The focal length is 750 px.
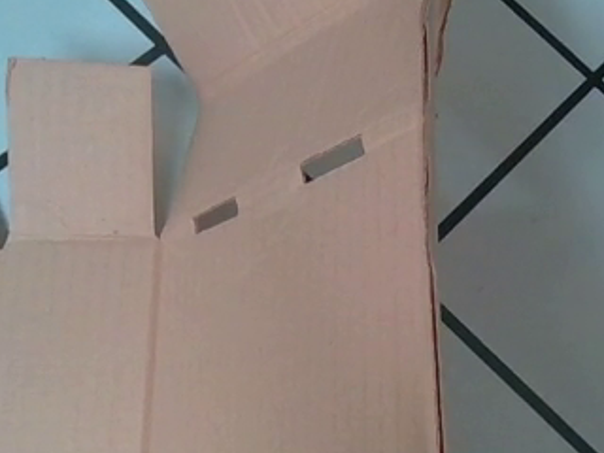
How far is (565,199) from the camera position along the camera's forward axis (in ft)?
0.755

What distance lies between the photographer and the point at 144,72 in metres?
0.211

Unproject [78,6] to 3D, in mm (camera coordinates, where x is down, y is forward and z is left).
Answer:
(-66, 241, 66)

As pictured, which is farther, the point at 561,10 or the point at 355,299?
the point at 561,10

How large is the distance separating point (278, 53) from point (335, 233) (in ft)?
0.219

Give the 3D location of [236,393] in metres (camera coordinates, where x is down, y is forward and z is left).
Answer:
(0.036, 0.161, 0.013)

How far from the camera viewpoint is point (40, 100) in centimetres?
20.8

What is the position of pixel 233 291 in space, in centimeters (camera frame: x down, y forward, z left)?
(1.5, 17.4, 1.5)

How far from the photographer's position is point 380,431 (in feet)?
0.388

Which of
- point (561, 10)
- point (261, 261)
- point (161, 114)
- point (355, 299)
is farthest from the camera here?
point (561, 10)

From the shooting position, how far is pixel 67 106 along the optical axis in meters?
0.209

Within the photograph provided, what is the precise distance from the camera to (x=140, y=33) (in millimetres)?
240

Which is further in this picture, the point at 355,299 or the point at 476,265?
the point at 476,265

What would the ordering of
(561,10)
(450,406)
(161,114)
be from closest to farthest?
1. (450,406)
2. (161,114)
3. (561,10)

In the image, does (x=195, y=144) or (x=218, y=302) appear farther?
(x=195, y=144)

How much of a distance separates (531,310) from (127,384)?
0.378 feet

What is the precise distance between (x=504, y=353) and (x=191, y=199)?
0.324 feet

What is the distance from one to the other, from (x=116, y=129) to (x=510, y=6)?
13.8cm

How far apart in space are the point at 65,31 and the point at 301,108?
0.101m

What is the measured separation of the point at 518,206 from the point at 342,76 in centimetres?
9.1

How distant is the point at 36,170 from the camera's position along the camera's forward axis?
8.24 inches

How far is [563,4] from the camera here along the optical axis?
0.256 metres

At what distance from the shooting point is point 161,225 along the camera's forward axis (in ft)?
0.702
